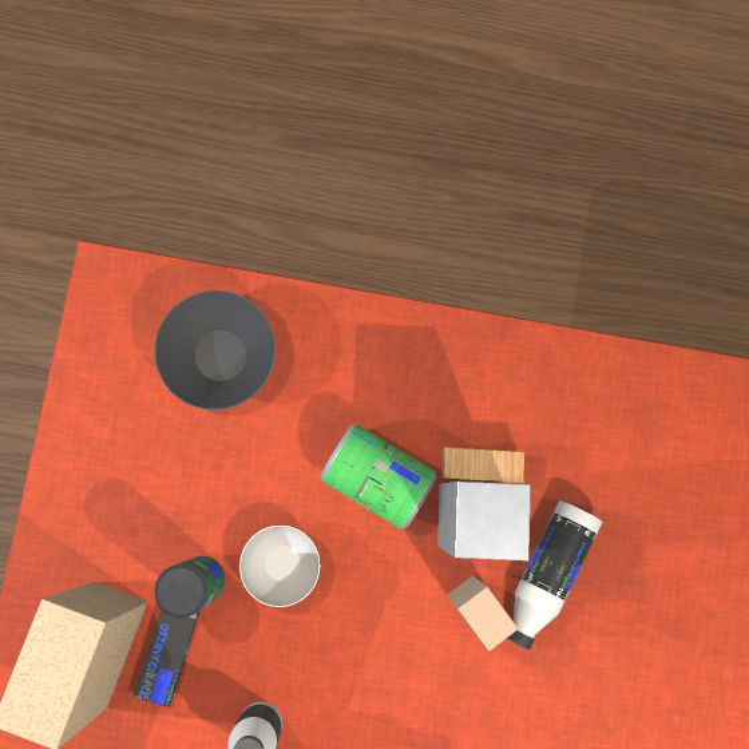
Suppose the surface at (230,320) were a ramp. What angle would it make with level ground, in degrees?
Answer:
49
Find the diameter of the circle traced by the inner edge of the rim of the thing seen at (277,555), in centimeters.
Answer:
8.5
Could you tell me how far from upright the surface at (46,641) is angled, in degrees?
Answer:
90
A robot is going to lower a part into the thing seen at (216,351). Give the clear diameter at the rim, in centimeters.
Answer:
13.1
